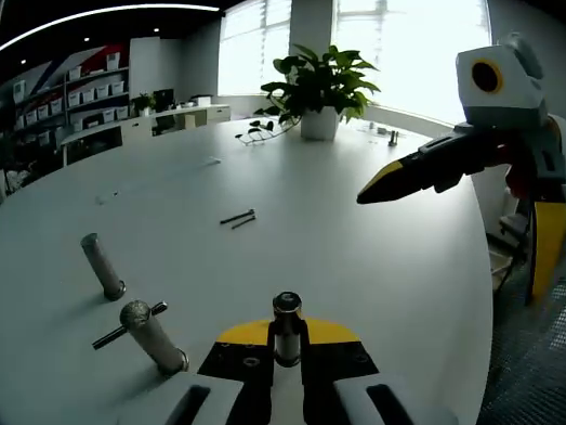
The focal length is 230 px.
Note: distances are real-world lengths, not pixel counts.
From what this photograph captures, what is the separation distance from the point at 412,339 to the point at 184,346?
18.4cm

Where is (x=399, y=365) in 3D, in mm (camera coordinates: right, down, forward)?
(89, 115, 127)

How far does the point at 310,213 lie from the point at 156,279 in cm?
21.8

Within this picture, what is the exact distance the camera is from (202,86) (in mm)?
4056

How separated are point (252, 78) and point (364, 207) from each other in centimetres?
359.5

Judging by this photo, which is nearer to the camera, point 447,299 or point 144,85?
point 447,299

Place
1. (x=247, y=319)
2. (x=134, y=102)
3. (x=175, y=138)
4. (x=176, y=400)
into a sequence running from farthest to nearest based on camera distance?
(x=134, y=102), (x=175, y=138), (x=247, y=319), (x=176, y=400)

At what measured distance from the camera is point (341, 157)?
0.59m

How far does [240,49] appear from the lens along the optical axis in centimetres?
309.8

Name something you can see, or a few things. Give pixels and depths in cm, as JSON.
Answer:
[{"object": "cotter pin", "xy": [122, 330], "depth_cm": 8.6}, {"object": "short upright metal pin", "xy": [287, 317], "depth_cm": 10.0}, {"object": "potted plant", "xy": [321, 86], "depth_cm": 67.8}]

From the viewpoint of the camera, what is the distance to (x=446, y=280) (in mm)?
204

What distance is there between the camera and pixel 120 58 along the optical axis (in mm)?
3160

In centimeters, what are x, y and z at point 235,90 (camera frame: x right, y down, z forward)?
(-82.7, -212.8, 352.5)

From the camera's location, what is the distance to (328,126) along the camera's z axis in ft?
2.42

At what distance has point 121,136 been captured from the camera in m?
2.11

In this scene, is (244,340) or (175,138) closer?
(244,340)

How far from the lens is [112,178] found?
0.44m

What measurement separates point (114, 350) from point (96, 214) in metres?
0.28
